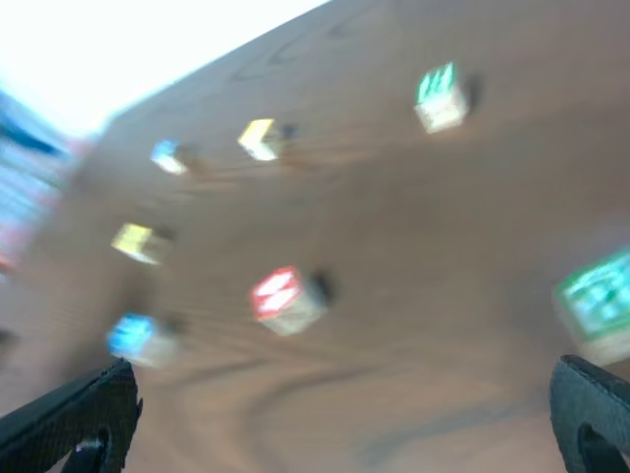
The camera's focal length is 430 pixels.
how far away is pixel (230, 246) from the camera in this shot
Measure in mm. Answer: approx. 406 mm
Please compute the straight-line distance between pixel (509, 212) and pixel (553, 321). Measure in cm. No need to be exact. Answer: approx. 7 cm
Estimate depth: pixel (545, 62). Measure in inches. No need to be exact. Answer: approx. 12 in
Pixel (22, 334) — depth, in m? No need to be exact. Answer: approx. 0.58 m
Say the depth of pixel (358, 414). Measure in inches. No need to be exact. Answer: approx. 9 in
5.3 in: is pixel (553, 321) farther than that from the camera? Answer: yes
